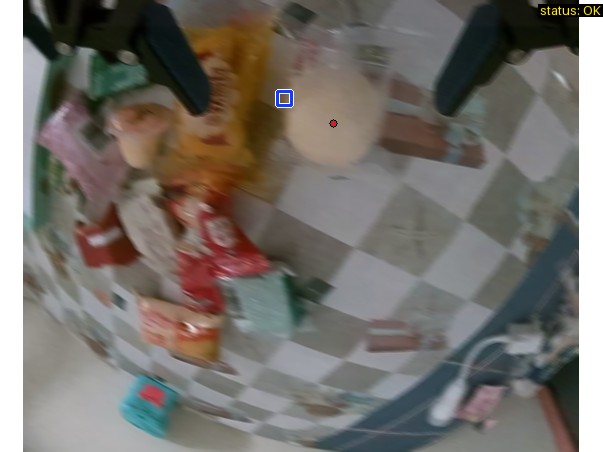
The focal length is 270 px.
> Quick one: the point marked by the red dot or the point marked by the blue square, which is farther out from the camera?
The point marked by the blue square.
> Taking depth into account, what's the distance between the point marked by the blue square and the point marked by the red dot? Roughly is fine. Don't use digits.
Five centimetres.
